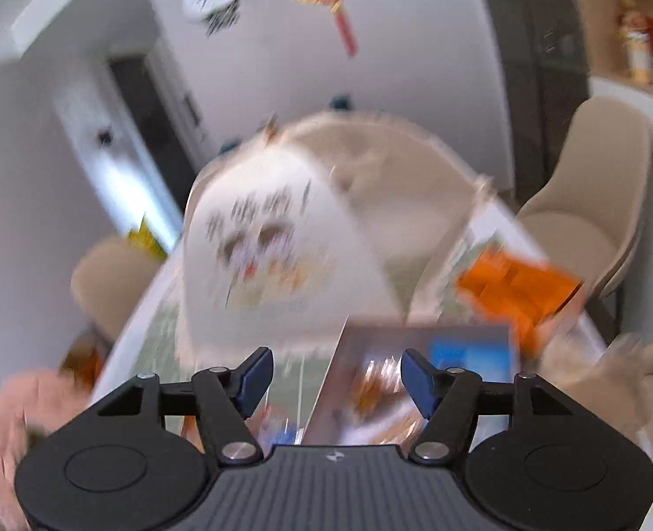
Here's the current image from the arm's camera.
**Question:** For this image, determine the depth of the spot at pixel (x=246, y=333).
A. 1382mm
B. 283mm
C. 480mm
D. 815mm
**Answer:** C. 480mm

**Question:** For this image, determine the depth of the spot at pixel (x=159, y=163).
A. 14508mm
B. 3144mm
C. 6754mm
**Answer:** B. 3144mm

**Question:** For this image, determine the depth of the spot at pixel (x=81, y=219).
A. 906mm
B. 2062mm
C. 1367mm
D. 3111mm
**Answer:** B. 2062mm

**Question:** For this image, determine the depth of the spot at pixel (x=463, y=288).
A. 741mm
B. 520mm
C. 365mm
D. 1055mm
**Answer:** C. 365mm

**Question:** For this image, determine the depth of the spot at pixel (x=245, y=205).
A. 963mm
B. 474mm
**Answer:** B. 474mm

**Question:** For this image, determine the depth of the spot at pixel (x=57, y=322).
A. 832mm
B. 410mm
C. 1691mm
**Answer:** C. 1691mm

